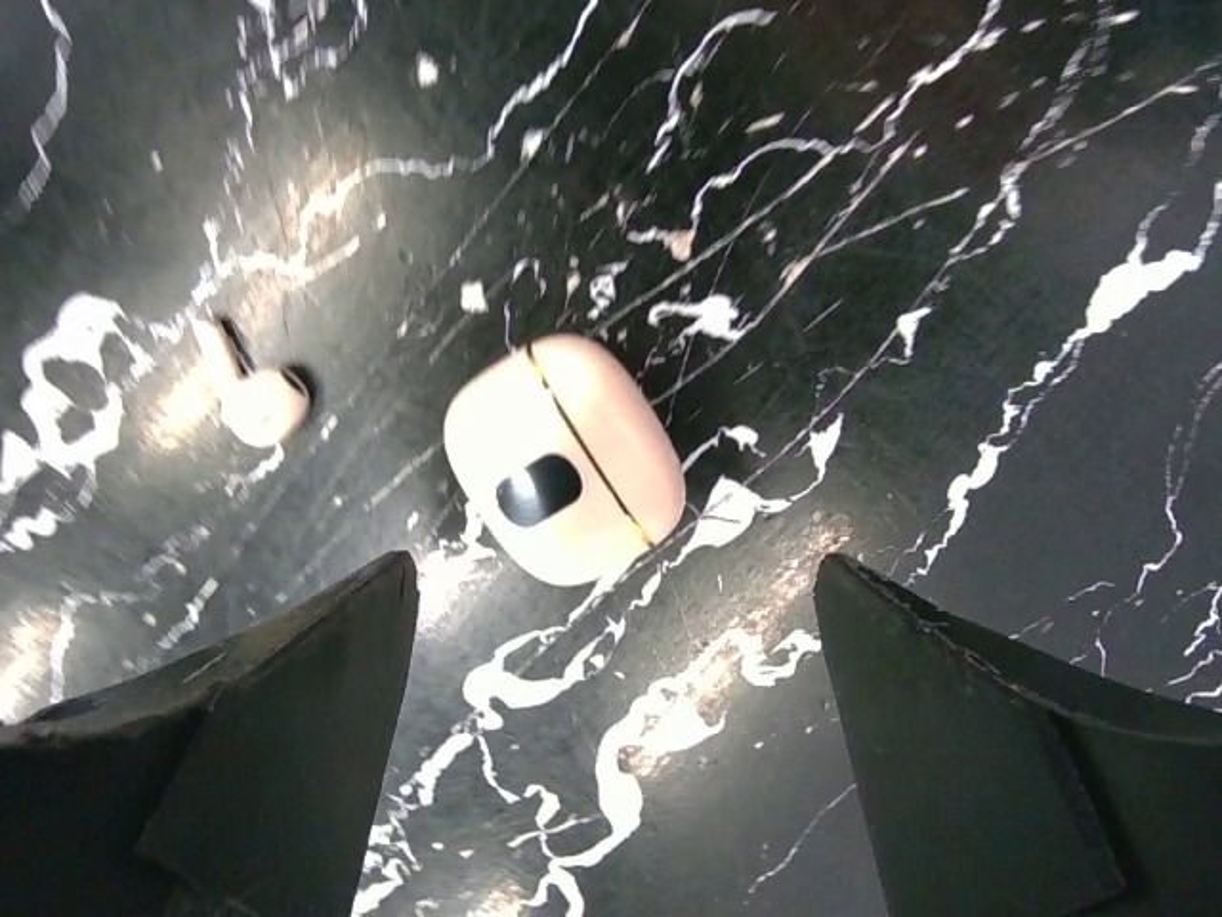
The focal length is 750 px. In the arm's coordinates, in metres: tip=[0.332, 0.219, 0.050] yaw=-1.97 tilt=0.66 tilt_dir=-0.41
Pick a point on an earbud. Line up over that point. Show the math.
Earbud: at (264, 402)
Where the gripper would land: (609, 540)
Offset right in the picture ≈ -0.078 m
Offset up in the picture ≈ 0.030 m
Picture right, in the arm's axes = (cos(yaw), sin(yaw)) = (cos(-1.97), sin(-1.97)) = (-0.389, -0.921)
Picture up, in the arm's axes = (-sin(yaw), cos(yaw)) = (0.921, -0.389)
Move = offset right * picture right + offset up * picture up = -0.078 * (-0.389, -0.921) + 0.030 * (0.921, -0.389) = (0.058, 0.060) m
Goal = tip + move = (0.332, 0.219) + (0.058, 0.060) = (0.390, 0.279) m
Length of the move = sqrt(0.058^2 + 0.060^2) = 0.083 m
Lined up before moving (within 0.02 m)? 0.083 >= 0.02, so no
